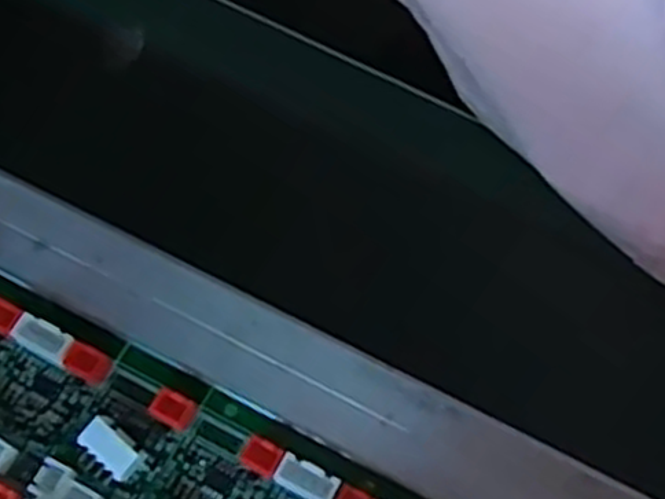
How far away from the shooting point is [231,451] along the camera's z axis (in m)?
0.202

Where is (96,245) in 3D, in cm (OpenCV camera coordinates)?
(-5.5, -0.1, 21.8)

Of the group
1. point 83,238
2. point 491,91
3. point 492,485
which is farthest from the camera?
point 491,91

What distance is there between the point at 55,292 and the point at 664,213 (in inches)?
5.95

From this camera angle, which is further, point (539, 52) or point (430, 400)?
point (539, 52)

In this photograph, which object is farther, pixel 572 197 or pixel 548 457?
pixel 572 197

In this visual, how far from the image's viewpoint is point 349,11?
0.729m

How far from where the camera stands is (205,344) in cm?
21.0

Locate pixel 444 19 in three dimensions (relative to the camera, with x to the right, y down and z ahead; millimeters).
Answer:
(29, -59, 243)

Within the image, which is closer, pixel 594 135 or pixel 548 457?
pixel 548 457

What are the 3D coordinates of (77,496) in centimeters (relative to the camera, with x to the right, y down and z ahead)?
(-5.2, 5.1, 19.2)

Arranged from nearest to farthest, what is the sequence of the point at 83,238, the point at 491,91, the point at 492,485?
the point at 492,485 < the point at 83,238 < the point at 491,91

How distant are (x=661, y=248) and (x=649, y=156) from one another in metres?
0.031

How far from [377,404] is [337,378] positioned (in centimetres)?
1.1

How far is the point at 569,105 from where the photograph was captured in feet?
0.777

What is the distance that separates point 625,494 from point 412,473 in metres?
0.045

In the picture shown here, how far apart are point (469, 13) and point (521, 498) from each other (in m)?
0.119

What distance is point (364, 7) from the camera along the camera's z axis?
731 mm

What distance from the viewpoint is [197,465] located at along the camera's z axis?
200mm

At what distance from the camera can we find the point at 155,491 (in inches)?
7.78

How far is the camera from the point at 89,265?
0.711 feet

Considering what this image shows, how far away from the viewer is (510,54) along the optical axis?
239mm

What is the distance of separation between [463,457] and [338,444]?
2.7cm
